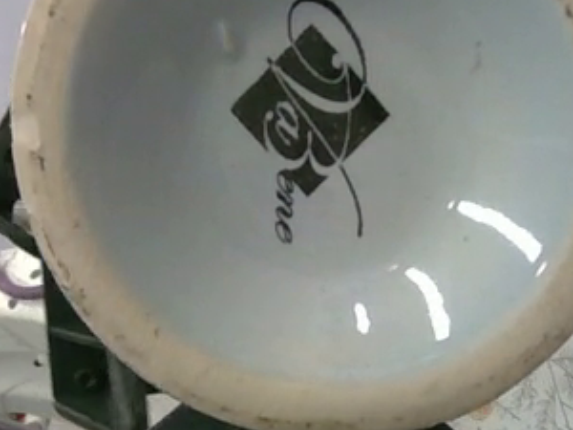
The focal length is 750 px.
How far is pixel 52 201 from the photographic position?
77 millimetres

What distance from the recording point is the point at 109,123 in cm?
8.0

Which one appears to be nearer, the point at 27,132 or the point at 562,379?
the point at 27,132

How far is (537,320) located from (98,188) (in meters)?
0.049

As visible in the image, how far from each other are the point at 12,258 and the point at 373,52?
383 mm

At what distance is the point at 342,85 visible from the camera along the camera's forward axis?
0.290 feet

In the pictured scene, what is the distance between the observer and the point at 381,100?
89 millimetres

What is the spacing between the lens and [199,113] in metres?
0.087

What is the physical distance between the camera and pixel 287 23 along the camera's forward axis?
8.7cm

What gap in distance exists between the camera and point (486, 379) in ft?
0.263

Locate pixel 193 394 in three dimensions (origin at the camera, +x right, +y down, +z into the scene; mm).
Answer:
(-10, 19, 81)

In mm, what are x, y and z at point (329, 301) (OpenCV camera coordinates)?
(5, 10, 88)

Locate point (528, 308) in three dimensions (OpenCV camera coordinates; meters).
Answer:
(0.026, 0.010, 0.080)

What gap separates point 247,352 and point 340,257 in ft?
0.054

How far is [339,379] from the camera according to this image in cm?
8.2

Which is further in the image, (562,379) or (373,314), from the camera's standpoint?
(562,379)

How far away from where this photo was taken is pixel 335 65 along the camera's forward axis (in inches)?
3.47

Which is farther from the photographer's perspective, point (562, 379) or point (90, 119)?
point (562, 379)

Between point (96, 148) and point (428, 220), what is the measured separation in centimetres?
3.9
